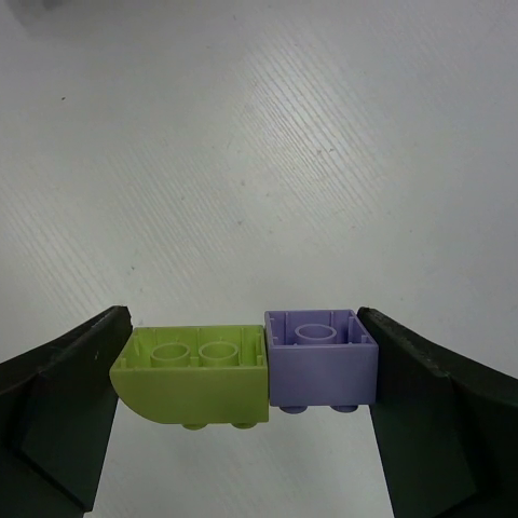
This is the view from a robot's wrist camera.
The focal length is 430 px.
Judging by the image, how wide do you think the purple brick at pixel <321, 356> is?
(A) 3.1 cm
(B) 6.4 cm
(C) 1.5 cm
A

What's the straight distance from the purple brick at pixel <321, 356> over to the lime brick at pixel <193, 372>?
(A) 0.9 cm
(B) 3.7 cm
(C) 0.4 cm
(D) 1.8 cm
B

